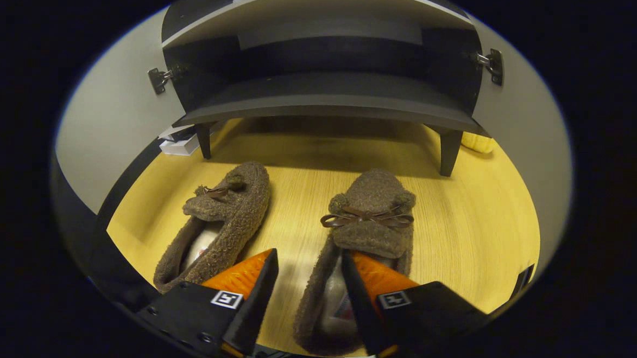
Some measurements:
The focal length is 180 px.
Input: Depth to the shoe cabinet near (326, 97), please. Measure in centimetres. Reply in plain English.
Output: The shoe cabinet near (326, 97) lies at roughly 18.6 centimetres from the camera.
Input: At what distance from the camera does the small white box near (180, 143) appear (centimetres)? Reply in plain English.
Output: The z-distance from the camera to the small white box near (180, 143) is 30.5 centimetres.
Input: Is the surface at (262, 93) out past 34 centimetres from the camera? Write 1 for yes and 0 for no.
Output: 0
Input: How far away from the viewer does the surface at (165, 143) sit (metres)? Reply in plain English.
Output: Relative to the camera, the surface at (165, 143) sits at a depth of 0.330 metres.
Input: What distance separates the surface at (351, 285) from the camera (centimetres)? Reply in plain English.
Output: The z-distance from the camera to the surface at (351, 285) is 9.5 centimetres.
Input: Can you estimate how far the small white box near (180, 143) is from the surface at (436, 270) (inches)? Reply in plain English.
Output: Measured in 3D, the distance from the surface at (436, 270) to the small white box near (180, 143) is 21.2 inches.
